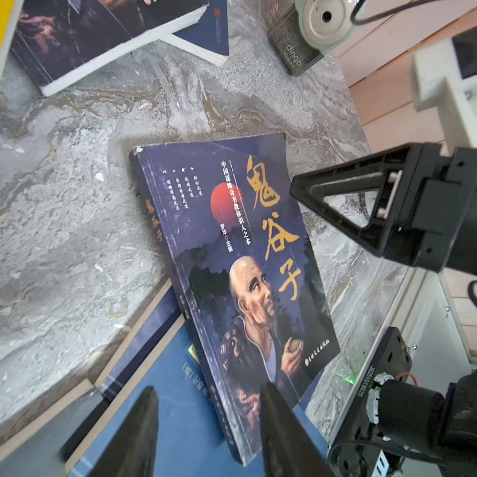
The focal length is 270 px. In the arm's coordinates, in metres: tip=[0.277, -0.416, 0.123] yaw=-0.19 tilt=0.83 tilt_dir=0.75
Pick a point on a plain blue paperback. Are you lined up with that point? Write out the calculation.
Plain blue paperback: at (190, 433)
Where the gripper would land if lowered straight down: (129, 348)
Gap right in the image ≈ 0.041 m
Gap up in the image ≈ -0.054 m
Image right, in the arm's axes = (cos(yaw), sin(yaw)) = (cos(-0.19), sin(-0.19)) = (0.982, -0.189)
Image up, in the arm's axes = (-sin(yaw), cos(yaw)) = (0.189, 0.982)
Move = gap right · image right + gap up · image up = 0.041 · (0.982, -0.189) + (-0.054) · (0.189, 0.982) = (0.030, -0.061) m
Goal = tip + move = (0.277, -0.416) + (0.030, -0.061) = (0.307, -0.477) m
Length of the move = √(0.030² + (-0.061)²) = 0.068 m
Lined up (within 0.02 m)? 0.068 ≥ 0.02, so no
